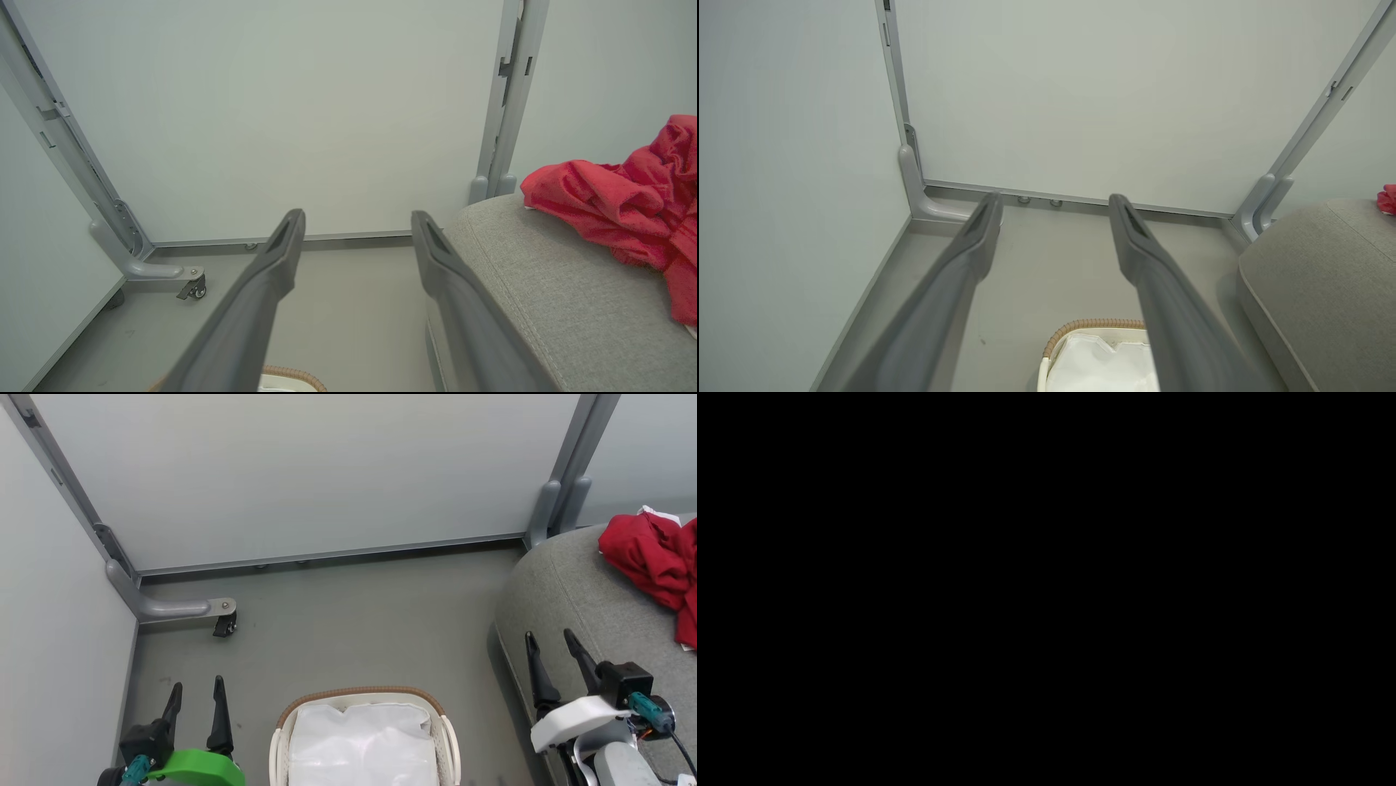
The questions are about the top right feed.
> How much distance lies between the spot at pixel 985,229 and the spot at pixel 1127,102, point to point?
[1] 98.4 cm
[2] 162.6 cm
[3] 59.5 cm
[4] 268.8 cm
3
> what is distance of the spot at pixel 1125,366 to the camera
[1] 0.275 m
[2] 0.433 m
2
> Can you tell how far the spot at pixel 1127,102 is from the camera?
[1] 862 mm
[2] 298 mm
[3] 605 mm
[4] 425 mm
3
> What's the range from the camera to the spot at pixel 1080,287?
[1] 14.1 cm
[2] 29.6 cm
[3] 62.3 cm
3
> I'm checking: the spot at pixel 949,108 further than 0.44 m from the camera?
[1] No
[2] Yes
2
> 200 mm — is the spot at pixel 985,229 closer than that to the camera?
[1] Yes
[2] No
1
